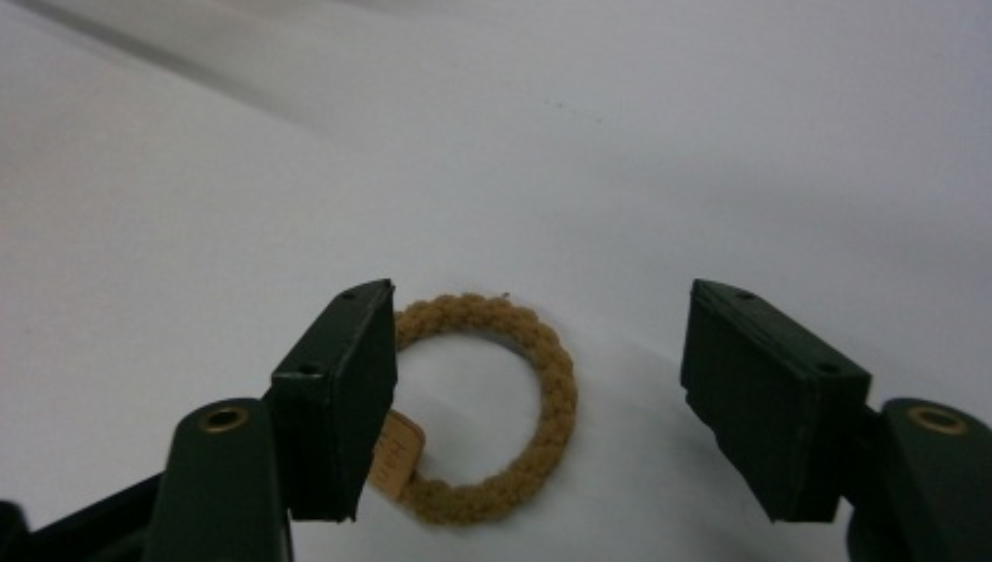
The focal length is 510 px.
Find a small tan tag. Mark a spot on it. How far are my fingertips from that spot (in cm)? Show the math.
Where the fingertips would meet: at (535, 310), depth ≈ 11.2 cm
Small tan tag: at (401, 443), depth ≈ 10.8 cm
Ahead = object depth − fingertip depth = 10.8 − 11.2 = -0.4 cm
Right of the fingertips ≈ -2.9 cm
Down from the fingertips ≈ 2.8 cm
Straight-line distance = √(ahead² + right² + down²) = √((-0.4)² + (-2.9)² + 2.8²) = 4.1 cm
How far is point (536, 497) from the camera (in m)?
0.111
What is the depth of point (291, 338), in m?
0.140
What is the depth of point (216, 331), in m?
0.144
